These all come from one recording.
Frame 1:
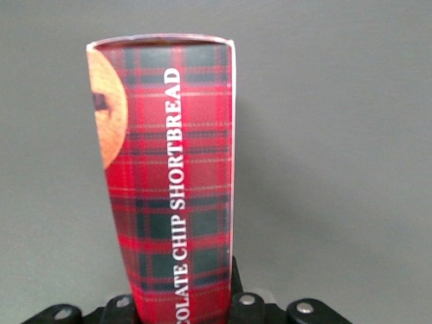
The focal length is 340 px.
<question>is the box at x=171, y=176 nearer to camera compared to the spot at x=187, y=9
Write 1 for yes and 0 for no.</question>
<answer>1</answer>
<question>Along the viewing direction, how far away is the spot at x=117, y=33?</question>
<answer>Estimated at 0.213 meters.</answer>
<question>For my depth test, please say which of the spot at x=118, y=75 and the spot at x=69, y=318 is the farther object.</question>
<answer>The spot at x=69, y=318, I'd say.</answer>
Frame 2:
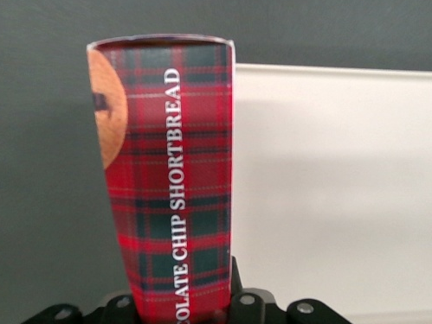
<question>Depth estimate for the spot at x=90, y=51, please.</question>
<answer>The spot at x=90, y=51 sits about 0.084 meters away.</answer>
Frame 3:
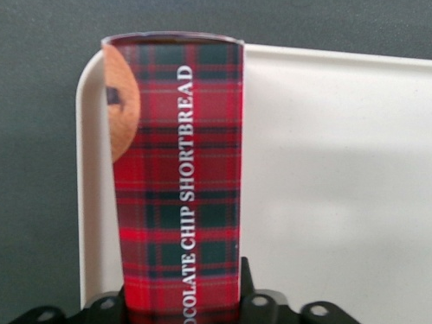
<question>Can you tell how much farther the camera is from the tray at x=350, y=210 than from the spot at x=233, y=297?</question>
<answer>0.097 meters behind.</answer>
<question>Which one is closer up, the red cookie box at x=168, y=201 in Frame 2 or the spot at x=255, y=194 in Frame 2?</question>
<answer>Looks like the red cookie box at x=168, y=201 in Frame 2.</answer>
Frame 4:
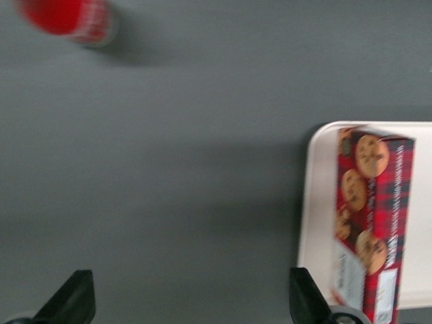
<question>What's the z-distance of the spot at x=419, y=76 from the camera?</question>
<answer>Roughly 0.400 meters.</answer>
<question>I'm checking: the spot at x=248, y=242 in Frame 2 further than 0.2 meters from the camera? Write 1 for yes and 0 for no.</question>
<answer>1</answer>
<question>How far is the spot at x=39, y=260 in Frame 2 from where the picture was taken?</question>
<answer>Looks like 0.309 meters.</answer>
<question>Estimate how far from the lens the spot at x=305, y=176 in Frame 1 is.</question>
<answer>Around 0.234 meters.</answer>
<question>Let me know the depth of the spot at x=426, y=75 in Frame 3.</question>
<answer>I'd estimate 0.193 meters.</answer>
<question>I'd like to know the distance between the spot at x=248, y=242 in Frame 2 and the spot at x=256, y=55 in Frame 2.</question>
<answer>About 0.177 meters apart.</answer>
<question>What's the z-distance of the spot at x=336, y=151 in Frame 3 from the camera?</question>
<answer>Close to 0.199 meters.</answer>
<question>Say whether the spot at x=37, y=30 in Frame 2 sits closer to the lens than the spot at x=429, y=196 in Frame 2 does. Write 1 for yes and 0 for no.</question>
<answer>1</answer>
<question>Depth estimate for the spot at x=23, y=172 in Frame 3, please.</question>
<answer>0.188 meters, roughly.</answer>
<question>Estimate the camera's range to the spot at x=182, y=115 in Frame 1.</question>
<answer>The camera is 0.086 meters from the spot at x=182, y=115 in Frame 1.</answer>
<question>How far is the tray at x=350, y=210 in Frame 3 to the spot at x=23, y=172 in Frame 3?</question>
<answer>I get 0.195 meters.</answer>
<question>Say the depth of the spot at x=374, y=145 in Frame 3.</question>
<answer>Depth: 0.200 meters.</answer>
